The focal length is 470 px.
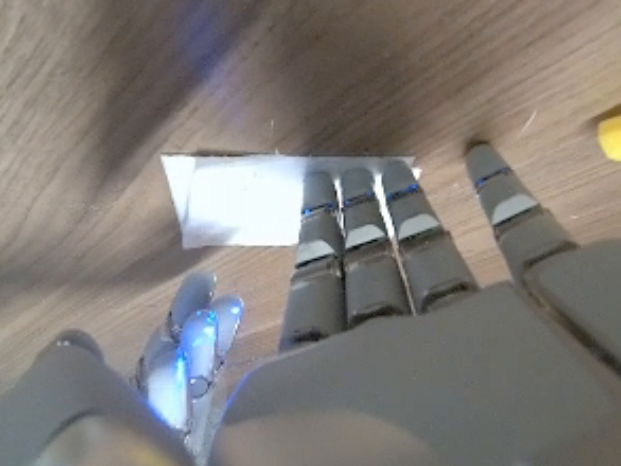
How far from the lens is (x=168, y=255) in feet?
0.666

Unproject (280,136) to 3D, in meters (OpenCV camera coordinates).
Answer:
(-0.009, -0.027, 0.142)

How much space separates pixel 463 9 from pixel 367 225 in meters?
0.052

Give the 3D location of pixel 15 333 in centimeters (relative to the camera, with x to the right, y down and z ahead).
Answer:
(-17.2, 5.3, 27.5)

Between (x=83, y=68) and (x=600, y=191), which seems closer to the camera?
(x=83, y=68)

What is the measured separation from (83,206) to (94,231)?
18mm

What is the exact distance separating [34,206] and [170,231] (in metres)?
0.048

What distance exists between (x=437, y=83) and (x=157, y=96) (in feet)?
0.249

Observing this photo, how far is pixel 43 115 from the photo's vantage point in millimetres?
128

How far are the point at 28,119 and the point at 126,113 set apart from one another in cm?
2.7

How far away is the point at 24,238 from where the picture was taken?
7.21 inches

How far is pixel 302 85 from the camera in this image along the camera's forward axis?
125 mm

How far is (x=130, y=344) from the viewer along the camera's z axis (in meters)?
0.304

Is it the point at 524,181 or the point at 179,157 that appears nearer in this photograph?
the point at 179,157

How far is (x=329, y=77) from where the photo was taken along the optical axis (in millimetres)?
123

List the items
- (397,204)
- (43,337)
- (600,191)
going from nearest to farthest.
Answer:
(397,204)
(600,191)
(43,337)

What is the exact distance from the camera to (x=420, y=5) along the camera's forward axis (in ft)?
0.348

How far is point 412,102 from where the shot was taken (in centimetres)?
13.3

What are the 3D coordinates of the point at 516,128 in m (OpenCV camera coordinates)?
(0.063, -0.030, 0.145)

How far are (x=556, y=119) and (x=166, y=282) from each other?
0.175 m

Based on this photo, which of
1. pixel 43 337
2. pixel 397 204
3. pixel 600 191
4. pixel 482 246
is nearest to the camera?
pixel 397 204

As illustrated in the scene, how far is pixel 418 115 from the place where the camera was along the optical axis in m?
0.137

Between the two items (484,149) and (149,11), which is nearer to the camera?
(149,11)
